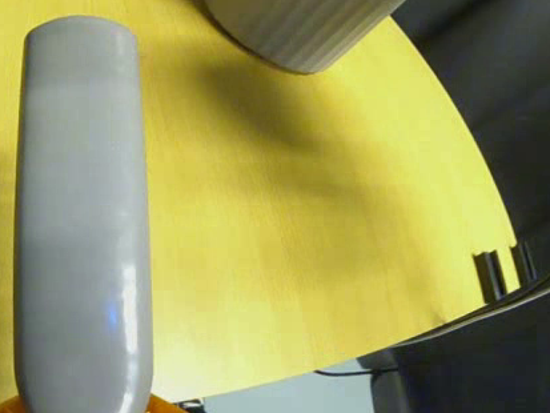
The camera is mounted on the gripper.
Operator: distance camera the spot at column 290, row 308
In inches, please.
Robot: 12.5 inches.
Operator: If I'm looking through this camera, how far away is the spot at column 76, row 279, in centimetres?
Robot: 9.6 centimetres.
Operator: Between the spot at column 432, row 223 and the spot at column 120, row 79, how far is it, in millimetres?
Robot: 473 millimetres.
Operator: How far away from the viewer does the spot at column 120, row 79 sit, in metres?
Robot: 0.118 metres.
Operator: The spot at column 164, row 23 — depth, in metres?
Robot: 0.396 metres.
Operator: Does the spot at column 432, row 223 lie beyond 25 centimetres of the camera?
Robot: Yes.
